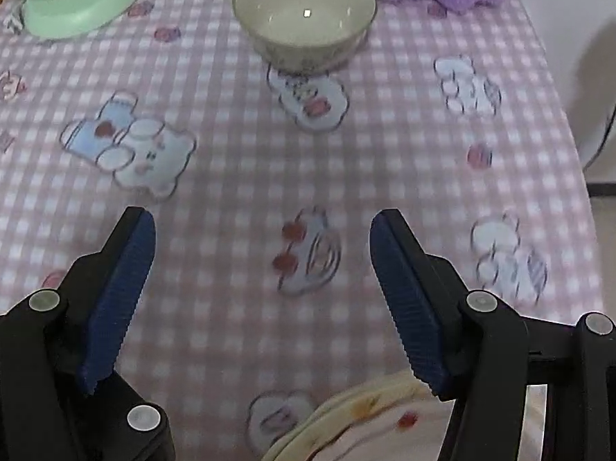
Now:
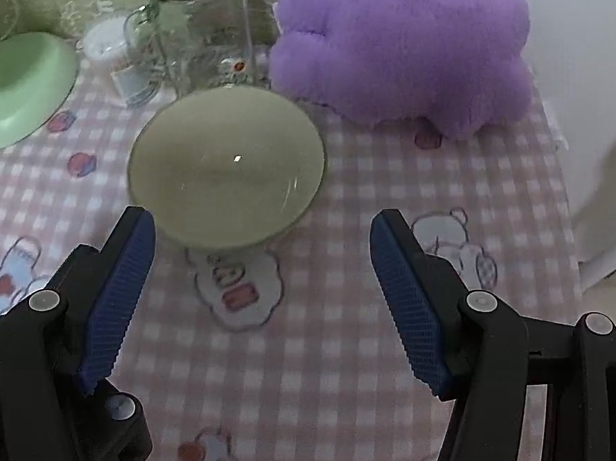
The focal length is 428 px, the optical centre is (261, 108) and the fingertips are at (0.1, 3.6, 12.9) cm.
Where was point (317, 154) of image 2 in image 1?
out of view
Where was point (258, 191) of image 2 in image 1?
[327, 14]
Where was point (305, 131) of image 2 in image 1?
out of view
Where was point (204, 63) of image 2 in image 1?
out of view
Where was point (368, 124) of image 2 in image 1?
out of view
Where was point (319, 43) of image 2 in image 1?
out of view
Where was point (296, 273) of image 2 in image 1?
[356, 91]
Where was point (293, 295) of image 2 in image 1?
[356, 106]
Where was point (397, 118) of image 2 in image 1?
out of view
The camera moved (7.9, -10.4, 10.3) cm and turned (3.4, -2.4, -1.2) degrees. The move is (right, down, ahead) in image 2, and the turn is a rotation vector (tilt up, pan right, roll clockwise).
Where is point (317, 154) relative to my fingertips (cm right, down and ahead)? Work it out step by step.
Same point in image 1: out of view, so can't triangulate
Depth ~ 26.3 cm
Right of the camera = (x - centre x) * depth / focal length = (317 - 261) * 26.3 / 428 = 3.4 cm
Down from the camera = (y - centre y) * depth / focal length = (154 - 108) * 26.3 / 428 = 2.8 cm
From the fingertips = (right, down, depth) - fingertips = (3.4, 2.8, 26.3) - (0.1, 3.6, 12.9) = (3.3, -0.8, 13.4) cm
Would the fingertips close on that exact spot? no
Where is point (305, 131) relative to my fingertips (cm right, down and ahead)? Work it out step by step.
Same point in image 1: out of view, so can't triangulate
Depth ~ 27.8 cm
Right of the camera = (x - centre x) * depth / focal length = (305 - 261) * 27.8 / 428 = 2.9 cm
Down from the camera = (y - centre y) * depth / focal length = (131 - 108) * 27.8 / 428 = 1.5 cm
From the fingertips = (right, down, depth) - fingertips = (2.9, 1.5, 27.8) - (0.1, 3.6, 12.9) = (2.8, -2.1, 14.9) cm
Would the fingertips close on that exact spot? no
